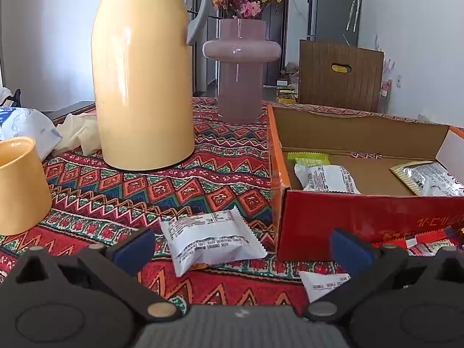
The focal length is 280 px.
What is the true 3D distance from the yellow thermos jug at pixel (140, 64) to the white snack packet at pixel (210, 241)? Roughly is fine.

I get 21cm.

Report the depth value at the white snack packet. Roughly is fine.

It's about 20cm away.

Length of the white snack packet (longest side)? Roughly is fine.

Best guess, 7cm.

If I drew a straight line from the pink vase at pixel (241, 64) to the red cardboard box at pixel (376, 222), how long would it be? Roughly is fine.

My estimate is 38cm.

